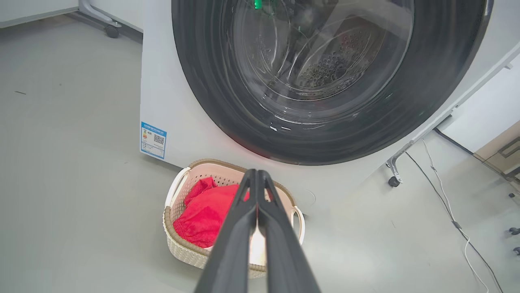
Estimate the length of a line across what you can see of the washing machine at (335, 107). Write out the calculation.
Actual span ≈ 63.4 cm
Opposite edges: (140, 107), (453, 107)
Apparent span = 453 - 140 = 313 px
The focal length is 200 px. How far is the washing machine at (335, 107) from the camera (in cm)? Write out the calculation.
Depth = focal length · actual span / apparent span = 200 · 63.4 / 313 = 40.5 cm
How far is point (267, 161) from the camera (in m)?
0.493
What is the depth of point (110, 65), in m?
0.671
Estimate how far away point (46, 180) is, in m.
0.382
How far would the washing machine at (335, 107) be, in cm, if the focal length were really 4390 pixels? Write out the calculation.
Depth = focal length · actual span / apparent span = 4390 · 63.4 / 313 = 889.2 cm
